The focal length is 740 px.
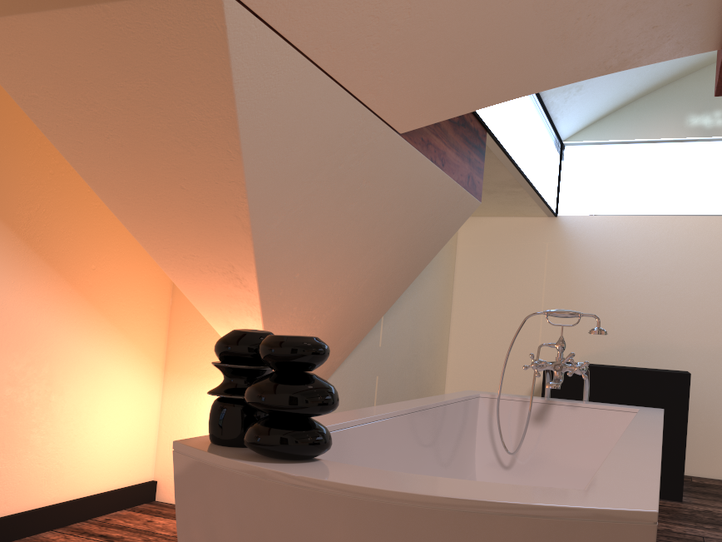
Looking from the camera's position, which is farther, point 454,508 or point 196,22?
point 196,22

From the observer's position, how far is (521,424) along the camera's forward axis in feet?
9.67

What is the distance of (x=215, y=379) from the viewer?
343cm

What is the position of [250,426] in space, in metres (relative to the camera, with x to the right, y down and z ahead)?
(-0.18, 0.25, 1.18)

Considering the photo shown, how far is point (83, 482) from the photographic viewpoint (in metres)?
3.09

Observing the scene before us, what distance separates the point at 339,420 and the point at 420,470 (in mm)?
635

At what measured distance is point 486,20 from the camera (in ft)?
6.92

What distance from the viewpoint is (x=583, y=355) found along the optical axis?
5687mm

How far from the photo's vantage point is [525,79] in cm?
256

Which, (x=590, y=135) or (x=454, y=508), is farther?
(x=590, y=135)

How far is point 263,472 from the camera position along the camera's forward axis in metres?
1.10

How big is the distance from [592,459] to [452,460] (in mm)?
581

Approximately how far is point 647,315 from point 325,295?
11.2 ft

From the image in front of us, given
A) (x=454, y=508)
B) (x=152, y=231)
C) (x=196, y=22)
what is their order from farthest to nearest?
(x=152, y=231), (x=196, y=22), (x=454, y=508)

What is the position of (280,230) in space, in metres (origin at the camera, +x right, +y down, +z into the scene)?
(-0.26, -0.13, 2.40)

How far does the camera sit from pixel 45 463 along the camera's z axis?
289cm

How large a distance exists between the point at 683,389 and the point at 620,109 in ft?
8.09

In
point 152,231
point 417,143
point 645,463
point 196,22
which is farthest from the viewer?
point 417,143

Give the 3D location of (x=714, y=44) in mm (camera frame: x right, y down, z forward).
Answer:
(1353, -865, 2861)

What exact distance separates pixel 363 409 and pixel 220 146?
820 millimetres

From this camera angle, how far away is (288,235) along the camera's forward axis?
97.0 inches

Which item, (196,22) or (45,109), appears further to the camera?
(45,109)

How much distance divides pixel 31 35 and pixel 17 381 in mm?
1432
